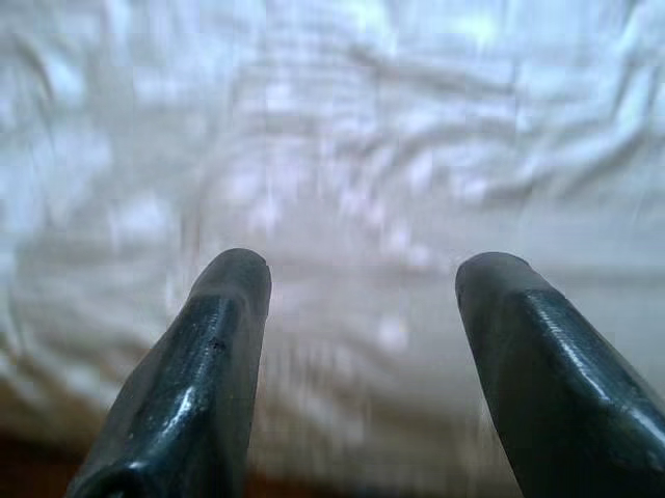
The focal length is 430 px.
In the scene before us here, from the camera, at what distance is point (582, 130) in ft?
1.29

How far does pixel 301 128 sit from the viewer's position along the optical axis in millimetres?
392

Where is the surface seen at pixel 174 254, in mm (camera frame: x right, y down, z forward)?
(-126, 5, 333)

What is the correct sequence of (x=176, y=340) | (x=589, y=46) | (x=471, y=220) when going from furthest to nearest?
(x=589, y=46) → (x=471, y=220) → (x=176, y=340)

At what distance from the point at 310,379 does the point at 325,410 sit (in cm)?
2.5

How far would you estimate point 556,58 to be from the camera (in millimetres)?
441

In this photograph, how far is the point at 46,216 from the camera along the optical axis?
0.34 metres

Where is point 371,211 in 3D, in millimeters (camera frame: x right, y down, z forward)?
(34, -32, 352)

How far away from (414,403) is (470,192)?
18.4 centimetres

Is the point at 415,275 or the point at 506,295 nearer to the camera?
the point at 506,295

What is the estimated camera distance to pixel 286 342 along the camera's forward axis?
304 mm

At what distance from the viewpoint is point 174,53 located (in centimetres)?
43.2

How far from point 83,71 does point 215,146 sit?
0.559 ft

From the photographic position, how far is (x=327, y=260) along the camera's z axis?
331 mm

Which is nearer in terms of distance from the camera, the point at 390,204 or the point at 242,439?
the point at 242,439

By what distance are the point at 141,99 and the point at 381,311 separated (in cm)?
30.9

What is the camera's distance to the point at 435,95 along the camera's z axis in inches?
16.29
